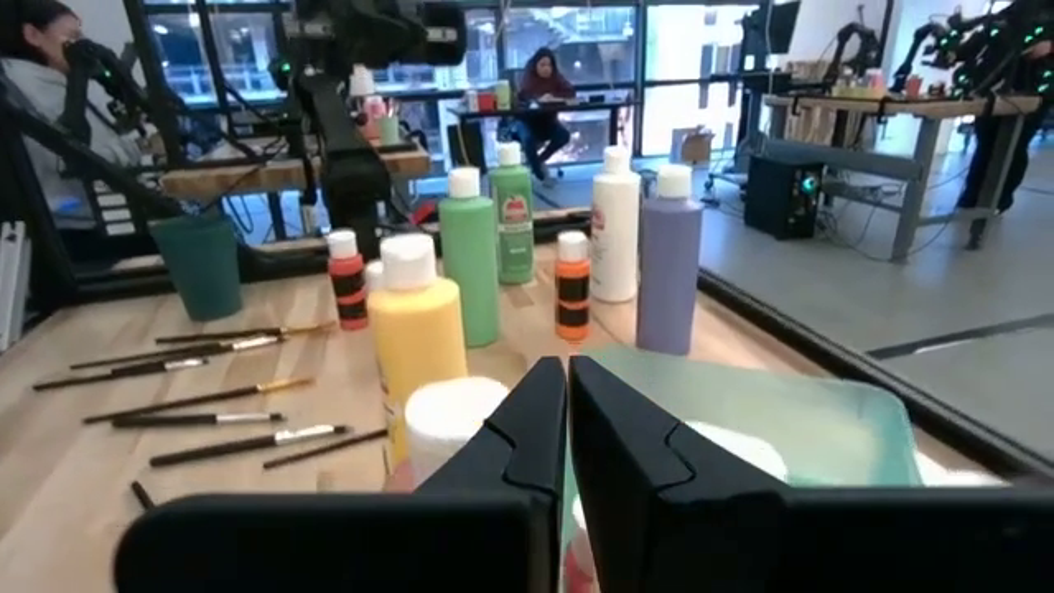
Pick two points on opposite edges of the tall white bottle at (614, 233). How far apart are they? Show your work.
Actual span ≈ 16.4 cm
Opposite edges: (613, 302), (617, 147)
Span in pixels = sqrt((617 - 613)^2 + (302 - 147)^2) = 155 px
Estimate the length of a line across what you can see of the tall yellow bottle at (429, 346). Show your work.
Actual span ≈ 4.5 cm
Opposite edges: (377, 354), (463, 342)
Span in pixels = sqrt((463 - 377)^2 + (354 - 342)^2) = 87 px
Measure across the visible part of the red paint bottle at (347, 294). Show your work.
Actual span ≈ 10.5 cm
Opposite edges: (342, 229), (351, 330)
Span in pixels = sqrt((351 - 342)^2 + (330 - 229)^2) = 101 px
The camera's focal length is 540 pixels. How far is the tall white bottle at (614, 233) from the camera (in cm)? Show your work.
Distance from the camera = focal length * actual span / span in pixels = 540 * 16.4 / 155 = 57.1 cm
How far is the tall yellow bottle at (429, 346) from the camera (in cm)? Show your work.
Distance from the camera = focal length * actual span / span in pixels = 540 * 4.5 / 87 = 27.9 cm
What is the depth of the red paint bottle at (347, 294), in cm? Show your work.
Distance from the camera = focal length * actual span / span in pixels = 540 * 10.5 / 101 = 56.1 cm
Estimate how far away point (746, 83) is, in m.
4.159
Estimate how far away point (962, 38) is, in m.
3.025
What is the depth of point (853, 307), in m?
2.554
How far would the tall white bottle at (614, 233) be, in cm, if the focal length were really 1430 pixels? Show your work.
Distance from the camera = focal length * actual span / span in pixels = 1430 * 16.4 / 155 = 151.3 cm
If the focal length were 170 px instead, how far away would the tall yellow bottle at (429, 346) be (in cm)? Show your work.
Distance from the camera = focal length * actual span / span in pixels = 170 * 4.5 / 87 = 8.8 cm
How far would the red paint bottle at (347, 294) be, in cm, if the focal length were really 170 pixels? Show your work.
Distance from the camera = focal length * actual span / span in pixels = 170 * 10.5 / 101 = 17.7 cm
